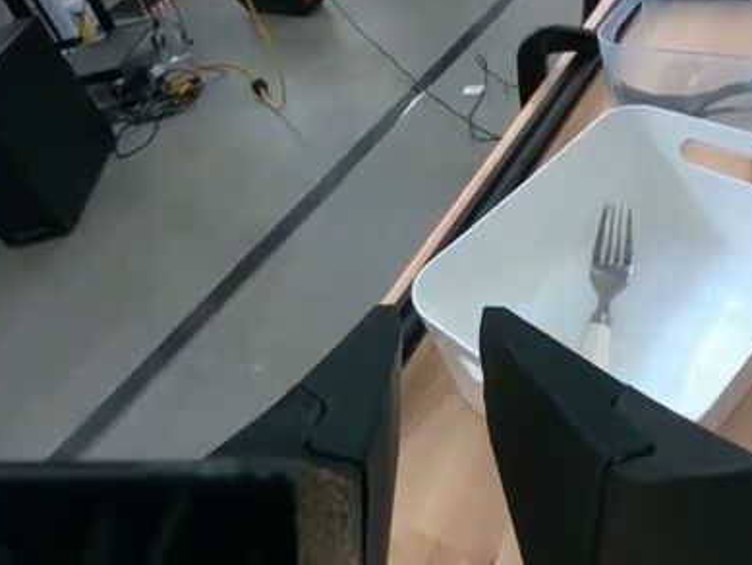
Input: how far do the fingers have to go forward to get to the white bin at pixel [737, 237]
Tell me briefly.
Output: 241 mm more.
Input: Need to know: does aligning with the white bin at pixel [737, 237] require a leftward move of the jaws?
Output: No
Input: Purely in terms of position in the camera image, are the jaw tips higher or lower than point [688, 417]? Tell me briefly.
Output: The jaw tips are higher in the camera image.
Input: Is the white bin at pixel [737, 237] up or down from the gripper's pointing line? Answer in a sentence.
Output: Move the gripper down.
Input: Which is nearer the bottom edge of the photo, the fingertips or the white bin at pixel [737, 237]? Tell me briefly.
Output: The fingertips are closer to the bottom edge than the white bin at pixel [737, 237].
